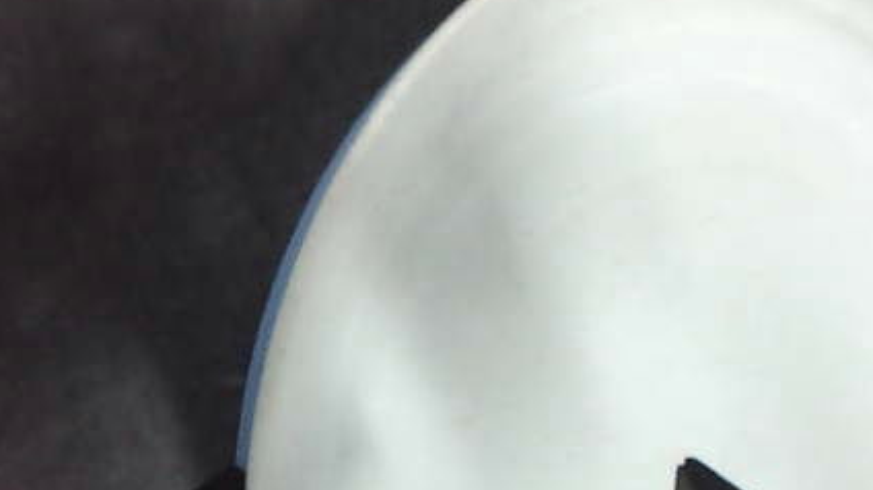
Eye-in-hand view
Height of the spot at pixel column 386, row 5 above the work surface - 0 cm.
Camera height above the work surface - 16 cm.
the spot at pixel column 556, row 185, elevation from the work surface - 2 cm.
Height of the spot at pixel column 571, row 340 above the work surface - 2 cm.
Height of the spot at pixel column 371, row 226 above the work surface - 4 cm.
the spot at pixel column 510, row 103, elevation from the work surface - 3 cm.
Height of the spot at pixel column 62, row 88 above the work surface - 0 cm.
